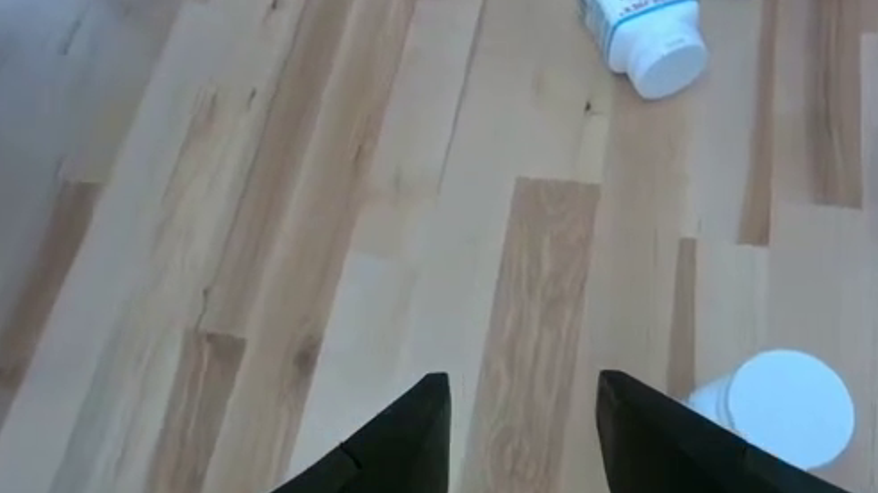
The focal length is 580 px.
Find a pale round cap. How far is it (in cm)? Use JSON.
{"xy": [787, 397], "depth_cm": 19.0}
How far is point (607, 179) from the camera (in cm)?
31.7
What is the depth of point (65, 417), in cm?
32.1
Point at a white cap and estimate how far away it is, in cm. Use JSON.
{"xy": [668, 59], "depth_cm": 29.9}
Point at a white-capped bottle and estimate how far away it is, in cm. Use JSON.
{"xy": [636, 4], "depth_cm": 30.4}
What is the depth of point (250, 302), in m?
0.327
